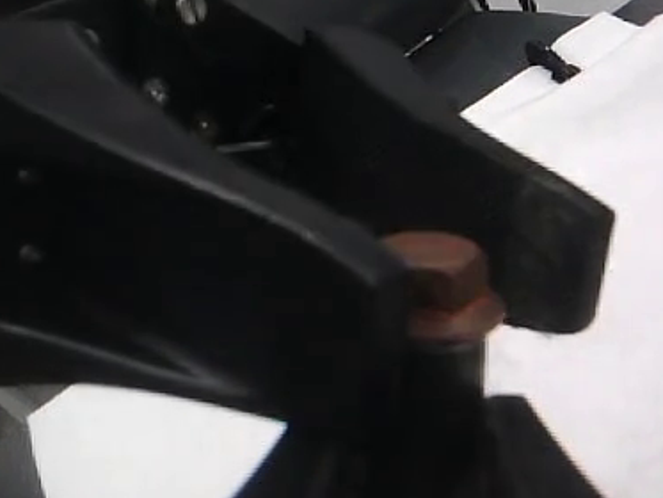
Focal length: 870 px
What is the distance between the camera and the spot at (589, 242)?
=> 12.4 cm
What is the distance between the camera and the spot at (461, 36)?
=> 157.5 cm
What is the distance between the camera and the spot at (470, 301)?
=> 10.2 cm
What is the distance between the camera and the spot at (583, 324)?
=> 13.0 cm
